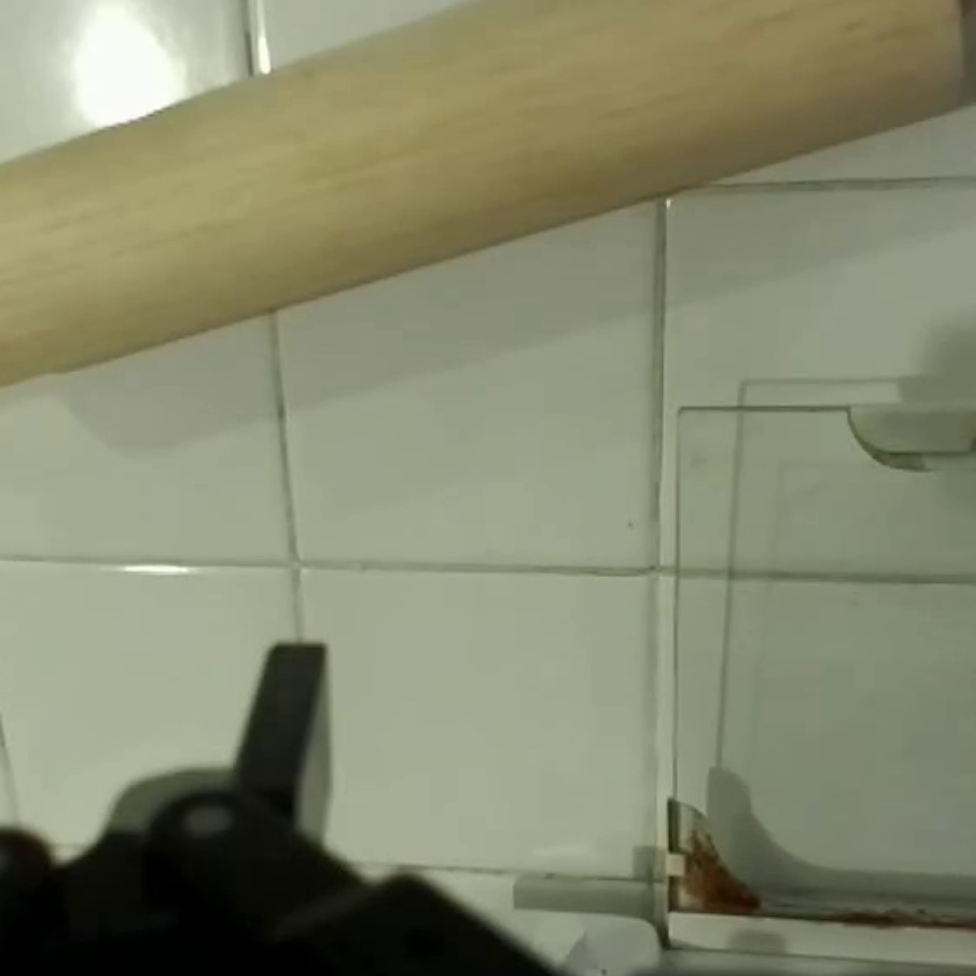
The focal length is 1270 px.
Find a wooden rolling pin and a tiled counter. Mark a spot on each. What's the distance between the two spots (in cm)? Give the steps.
Wooden rolling pin: pixel (433, 146), depth ≈ 29.3 cm
Tiled counter: pixel (136, 721), depth ≈ 42.9 cm
Gap in the image plane ≈ 18.4 cm
Depth gap = 42.9 - 29.3 = 13.6 cm
Total distance = sqrt(gap in the image plane^2 + depth gap^2) = sqrt(18.4^2 + 13.6^2) = 22.9 cm
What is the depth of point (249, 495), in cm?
39.3
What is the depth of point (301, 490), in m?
0.389
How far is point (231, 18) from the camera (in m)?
0.344
